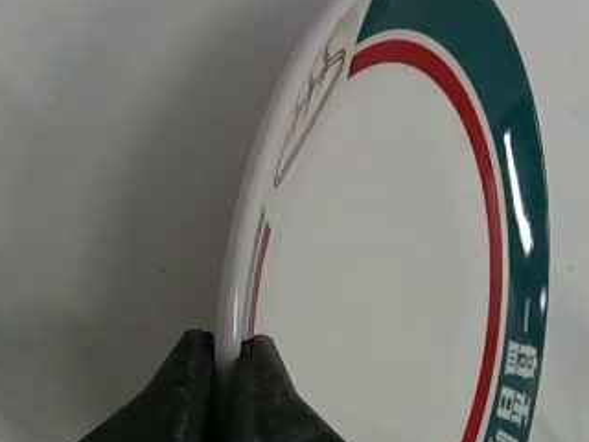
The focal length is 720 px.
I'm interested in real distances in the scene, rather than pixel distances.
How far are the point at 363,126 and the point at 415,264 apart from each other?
5.5cm

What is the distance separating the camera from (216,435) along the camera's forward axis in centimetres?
11.3

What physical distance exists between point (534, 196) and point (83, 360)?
0.20 metres

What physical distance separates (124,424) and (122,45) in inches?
4.03

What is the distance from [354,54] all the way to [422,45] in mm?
34

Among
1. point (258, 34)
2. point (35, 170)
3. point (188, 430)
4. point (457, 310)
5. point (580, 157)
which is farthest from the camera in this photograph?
point (580, 157)

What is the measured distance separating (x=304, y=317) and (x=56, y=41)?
0.335 feet

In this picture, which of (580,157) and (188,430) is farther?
(580,157)

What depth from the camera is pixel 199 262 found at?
18.7 centimetres

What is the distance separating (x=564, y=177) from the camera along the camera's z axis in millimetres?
337

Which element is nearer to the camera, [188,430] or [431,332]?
[188,430]

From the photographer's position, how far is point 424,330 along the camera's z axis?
25.5 centimetres

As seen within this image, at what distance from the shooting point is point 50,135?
0.16m

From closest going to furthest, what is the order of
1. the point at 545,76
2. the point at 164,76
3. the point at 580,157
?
1. the point at 164,76
2. the point at 545,76
3. the point at 580,157

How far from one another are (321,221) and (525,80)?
0.366 ft

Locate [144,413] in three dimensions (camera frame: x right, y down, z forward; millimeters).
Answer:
(-21, 27, 97)

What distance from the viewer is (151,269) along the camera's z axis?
17.6cm

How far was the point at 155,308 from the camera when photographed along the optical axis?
6.99 inches

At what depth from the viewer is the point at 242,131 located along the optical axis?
0.20 m

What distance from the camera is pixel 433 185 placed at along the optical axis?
25.4cm

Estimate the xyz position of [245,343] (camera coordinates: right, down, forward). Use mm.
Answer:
(-9, 22, 128)

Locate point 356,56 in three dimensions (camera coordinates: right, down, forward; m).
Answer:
(0.017, -0.047, 0.211)

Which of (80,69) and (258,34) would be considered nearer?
(80,69)
